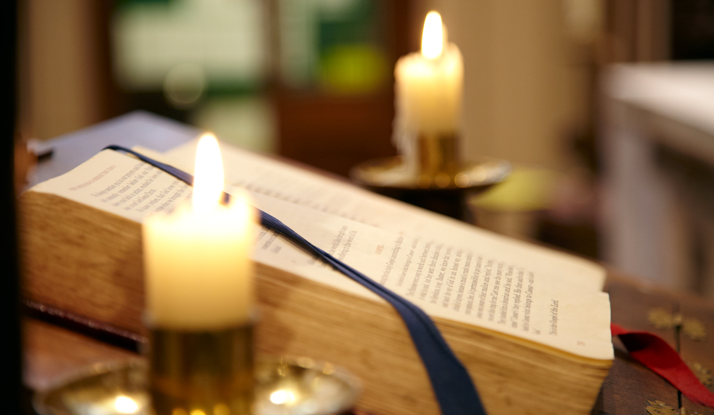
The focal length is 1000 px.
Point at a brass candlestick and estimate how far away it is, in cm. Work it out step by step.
Location: (433, 176)
Edge pixels: (350, 176), (507, 176)
Apparent size = 507 - 350 = 157 px
True size ≈ 9.7 cm
Distance = focal length · true size / apparent size = 1000 · 9.7 / 157 = 61.8 cm
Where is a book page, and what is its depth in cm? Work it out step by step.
Location: (381, 260)
Edge pixels: (35, 187), (606, 325)
Apparent size = √((606 - 35)² + (325 - 187)²) = 587 px
True size ≈ 25.9 cm
Distance = focal length · true size / apparent size = 1000 · 25.9 / 587 = 44.1 cm
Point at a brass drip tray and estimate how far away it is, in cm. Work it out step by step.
Location: (442, 180)
Edge pixels: (350, 176), (510, 171)
Apparent size = √((510 - 350)² + (176 - 171)²) = 160 px
True size ≈ 10.1 cm
Distance = focal length · true size / apparent size = 1000 · 10.1 / 160 = 63.1 cm
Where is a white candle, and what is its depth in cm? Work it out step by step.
Location: (199, 256)
Edge pixels: (190, 328), (213, 137)
Apparent size = √((213 - 190)² + (328 - 137)²) = 192 px
True size ≈ 6.6 cm
Distance = focal length · true size / apparent size = 1000 · 6.6 / 192 = 34.4 cm
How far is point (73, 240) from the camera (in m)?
0.423
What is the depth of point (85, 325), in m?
0.428
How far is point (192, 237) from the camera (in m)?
0.341
